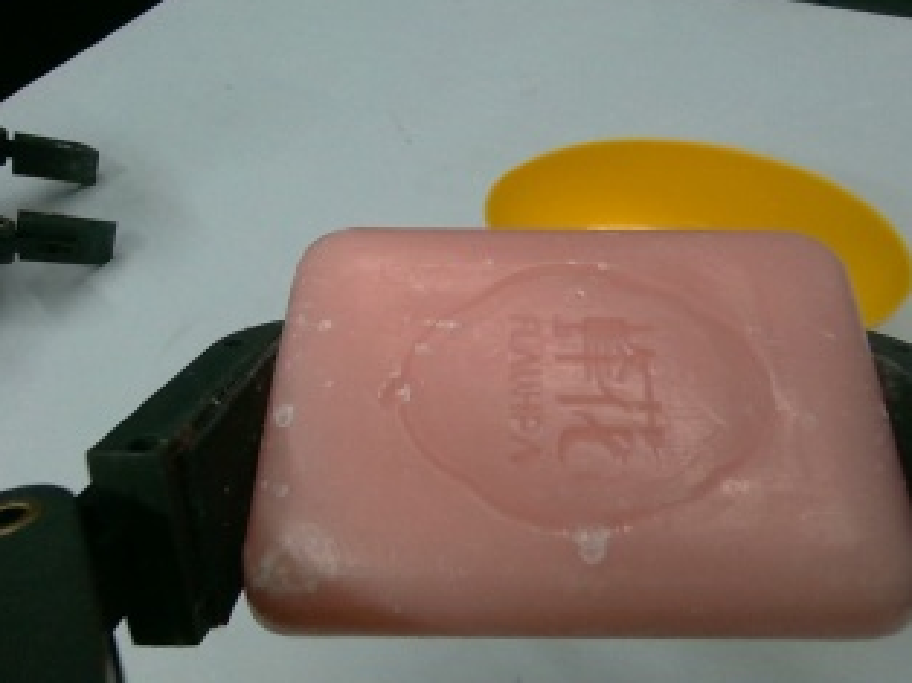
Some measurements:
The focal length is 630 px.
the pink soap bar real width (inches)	1.9
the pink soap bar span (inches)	2.9
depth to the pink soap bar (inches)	2.8
